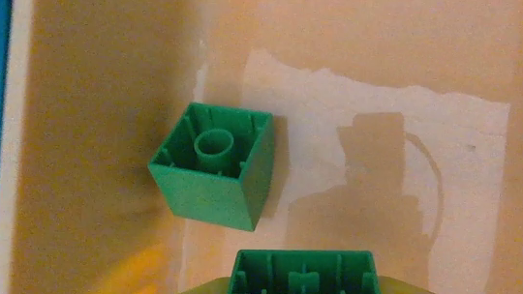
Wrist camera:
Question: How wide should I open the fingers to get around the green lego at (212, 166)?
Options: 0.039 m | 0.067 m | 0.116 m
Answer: 0.039 m

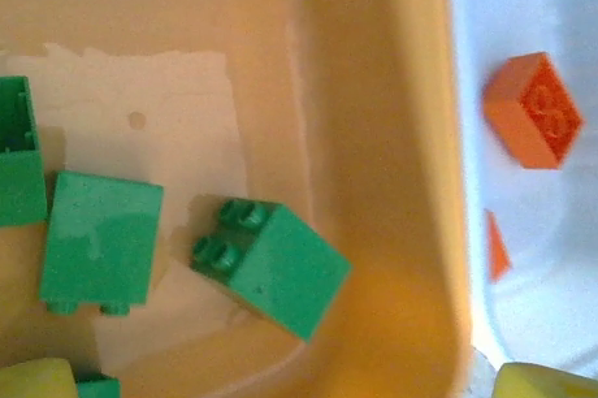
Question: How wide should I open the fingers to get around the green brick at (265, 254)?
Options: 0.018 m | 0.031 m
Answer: 0.031 m

